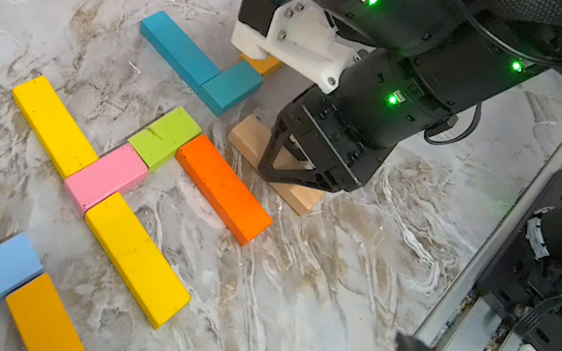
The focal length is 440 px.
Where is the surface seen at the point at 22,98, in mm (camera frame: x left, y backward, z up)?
(207, -311, 56)

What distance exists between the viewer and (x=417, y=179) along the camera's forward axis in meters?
0.46

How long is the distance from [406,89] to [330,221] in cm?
15.5

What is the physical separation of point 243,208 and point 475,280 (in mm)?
213

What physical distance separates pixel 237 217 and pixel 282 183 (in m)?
0.05

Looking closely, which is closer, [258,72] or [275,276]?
[275,276]

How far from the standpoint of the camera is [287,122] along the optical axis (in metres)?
0.31

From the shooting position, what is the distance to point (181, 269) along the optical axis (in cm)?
32.6

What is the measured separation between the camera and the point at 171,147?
35.0 centimetres

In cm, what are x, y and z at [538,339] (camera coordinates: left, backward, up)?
(-19.4, -42.4, -11.6)

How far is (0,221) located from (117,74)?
0.16 meters

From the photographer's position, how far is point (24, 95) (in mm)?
312

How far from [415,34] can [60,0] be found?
0.34 metres

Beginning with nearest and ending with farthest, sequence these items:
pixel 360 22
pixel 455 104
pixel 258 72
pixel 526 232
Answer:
1. pixel 360 22
2. pixel 455 104
3. pixel 258 72
4. pixel 526 232

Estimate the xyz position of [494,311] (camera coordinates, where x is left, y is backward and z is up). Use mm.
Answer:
(-167, -432, -101)

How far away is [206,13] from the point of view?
0.45 m

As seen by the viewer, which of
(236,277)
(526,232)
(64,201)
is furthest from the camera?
(526,232)

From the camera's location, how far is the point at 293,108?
296 mm

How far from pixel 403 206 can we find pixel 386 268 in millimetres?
63

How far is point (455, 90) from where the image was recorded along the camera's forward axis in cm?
26.1

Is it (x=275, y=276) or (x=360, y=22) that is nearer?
(x=360, y=22)

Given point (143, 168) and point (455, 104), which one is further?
point (143, 168)

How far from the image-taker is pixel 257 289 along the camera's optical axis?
34.6 centimetres
